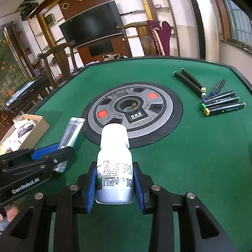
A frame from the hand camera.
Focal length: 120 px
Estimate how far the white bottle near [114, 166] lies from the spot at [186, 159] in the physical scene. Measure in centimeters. 11.1 cm
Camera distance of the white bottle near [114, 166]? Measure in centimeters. 9.4 cm
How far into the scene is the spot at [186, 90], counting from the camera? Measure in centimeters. 26.7 cm
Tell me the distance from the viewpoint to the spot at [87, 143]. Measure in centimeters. 20.7 cm
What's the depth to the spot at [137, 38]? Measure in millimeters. 1717 mm
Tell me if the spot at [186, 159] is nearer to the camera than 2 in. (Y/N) N
